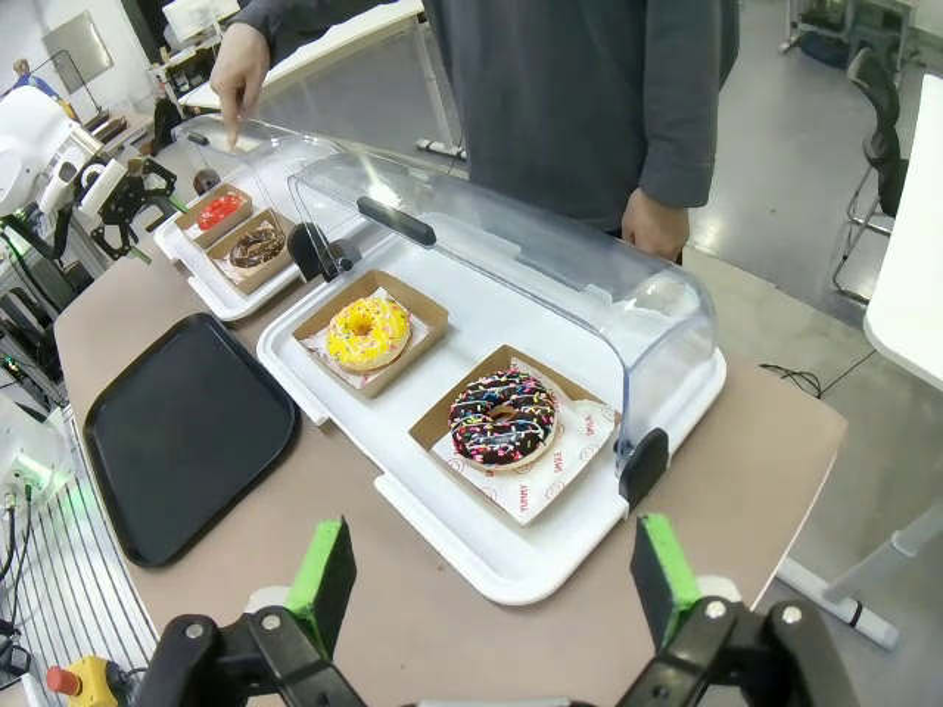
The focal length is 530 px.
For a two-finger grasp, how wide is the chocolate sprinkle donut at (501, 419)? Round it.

9cm

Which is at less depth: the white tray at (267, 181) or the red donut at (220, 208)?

the white tray

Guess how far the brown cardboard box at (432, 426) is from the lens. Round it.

48cm

